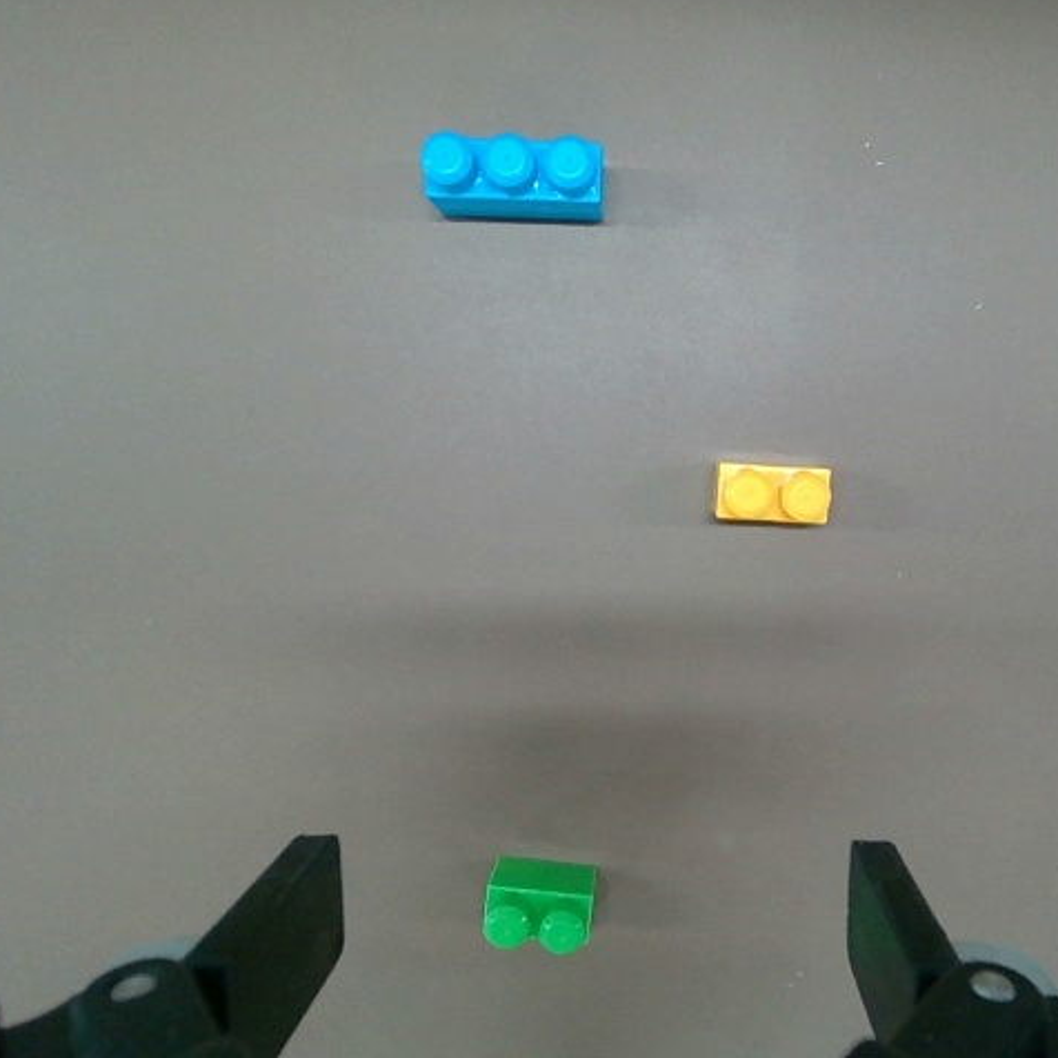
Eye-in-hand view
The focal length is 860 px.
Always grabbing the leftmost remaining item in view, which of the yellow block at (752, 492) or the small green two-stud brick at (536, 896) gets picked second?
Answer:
the yellow block
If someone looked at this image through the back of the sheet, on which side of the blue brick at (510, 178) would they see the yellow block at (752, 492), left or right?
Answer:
left
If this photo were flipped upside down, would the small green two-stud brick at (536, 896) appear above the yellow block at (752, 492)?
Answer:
yes
